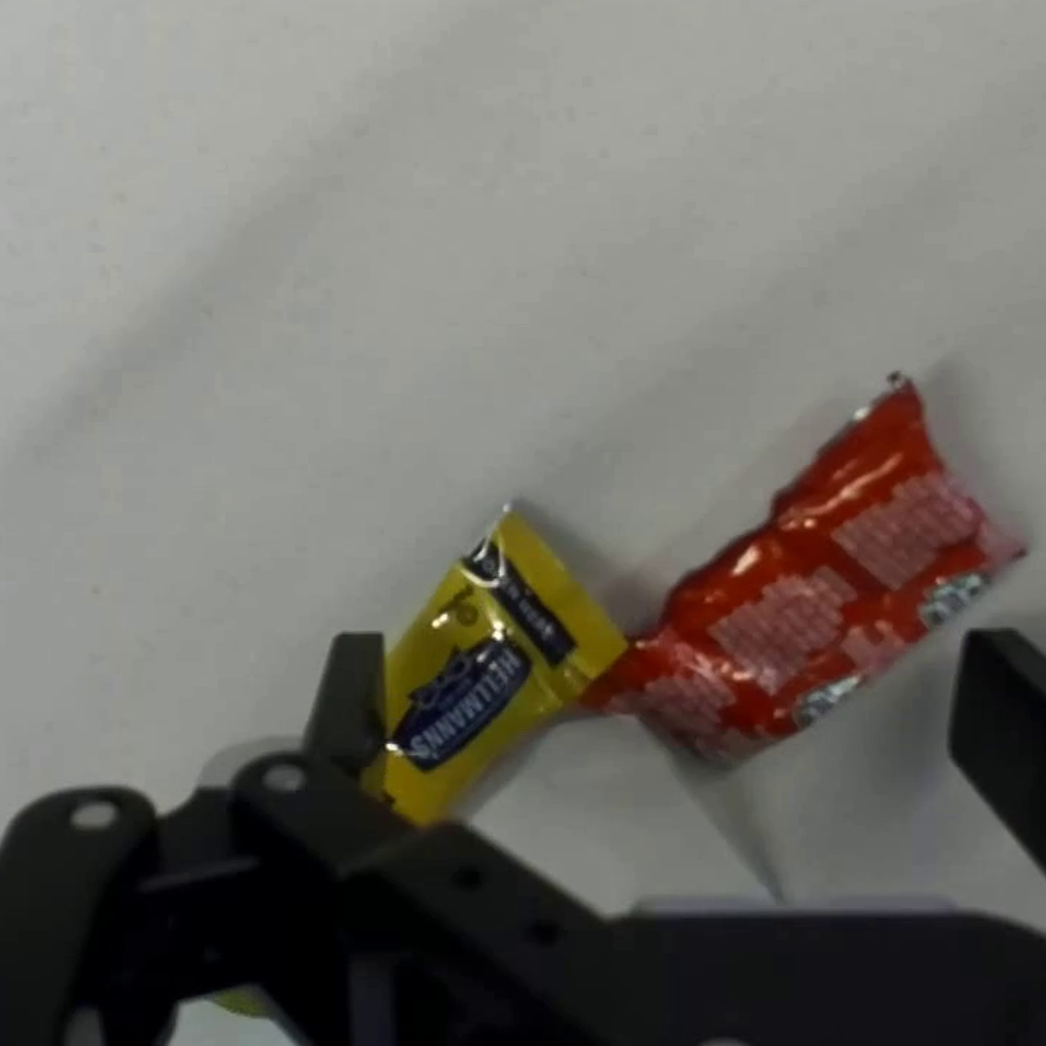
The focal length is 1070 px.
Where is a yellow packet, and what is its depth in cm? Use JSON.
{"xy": [500, 655], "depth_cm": 16.3}
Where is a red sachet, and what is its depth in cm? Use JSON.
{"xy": [873, 554], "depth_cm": 15.1}
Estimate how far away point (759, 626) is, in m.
0.157
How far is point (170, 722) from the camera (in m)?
0.184
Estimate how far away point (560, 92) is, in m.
0.141
